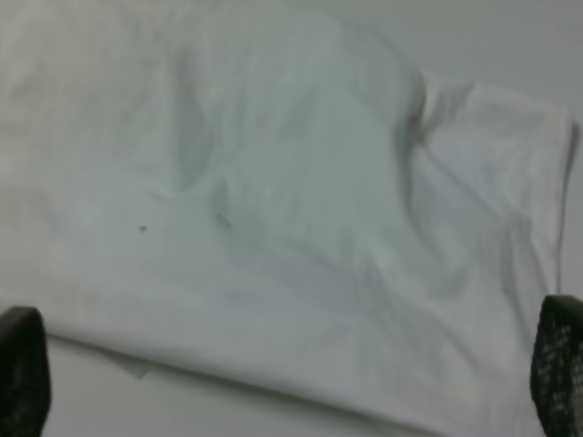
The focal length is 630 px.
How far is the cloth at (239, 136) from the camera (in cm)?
40.9
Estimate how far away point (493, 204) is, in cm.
38.4
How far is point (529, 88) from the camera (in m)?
0.42
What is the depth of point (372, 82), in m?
0.38
